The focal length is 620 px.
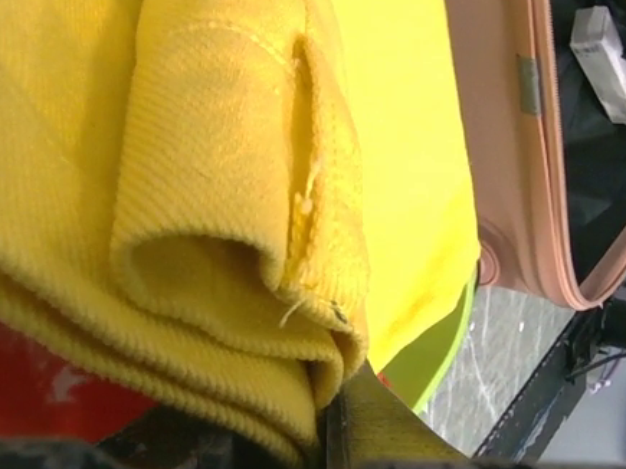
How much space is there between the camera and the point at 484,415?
0.592m

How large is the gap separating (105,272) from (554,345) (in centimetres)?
70.2

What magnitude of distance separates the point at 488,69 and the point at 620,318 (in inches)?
21.17

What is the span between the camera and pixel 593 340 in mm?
761

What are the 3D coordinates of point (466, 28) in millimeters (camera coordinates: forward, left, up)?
(343, -85, 113)

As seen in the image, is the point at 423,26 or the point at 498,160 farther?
the point at 498,160

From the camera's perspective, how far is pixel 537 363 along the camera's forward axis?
671 millimetres

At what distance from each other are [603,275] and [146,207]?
46.0cm

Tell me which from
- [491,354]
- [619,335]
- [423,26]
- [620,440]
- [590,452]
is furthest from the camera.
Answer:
[620,440]

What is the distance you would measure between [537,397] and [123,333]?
2.240 ft

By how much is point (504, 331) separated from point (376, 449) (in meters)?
0.557

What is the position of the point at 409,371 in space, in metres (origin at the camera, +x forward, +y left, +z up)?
(0.355, -0.056, -0.079)

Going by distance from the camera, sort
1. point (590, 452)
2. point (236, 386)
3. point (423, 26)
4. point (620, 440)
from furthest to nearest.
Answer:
point (620, 440) > point (590, 452) > point (423, 26) > point (236, 386)

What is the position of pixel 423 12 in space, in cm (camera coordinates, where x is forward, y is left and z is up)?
(20.0, -3.5, 7.1)

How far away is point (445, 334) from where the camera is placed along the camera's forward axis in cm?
35.9

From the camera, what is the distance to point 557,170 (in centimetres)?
35.1

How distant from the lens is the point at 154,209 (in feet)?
0.265

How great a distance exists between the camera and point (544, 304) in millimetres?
665

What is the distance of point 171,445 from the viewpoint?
7.4 centimetres

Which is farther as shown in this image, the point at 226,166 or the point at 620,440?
the point at 620,440

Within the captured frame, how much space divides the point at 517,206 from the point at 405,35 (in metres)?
0.214

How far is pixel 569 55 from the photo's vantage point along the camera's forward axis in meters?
0.561

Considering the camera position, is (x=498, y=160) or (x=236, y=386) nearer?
(x=236, y=386)
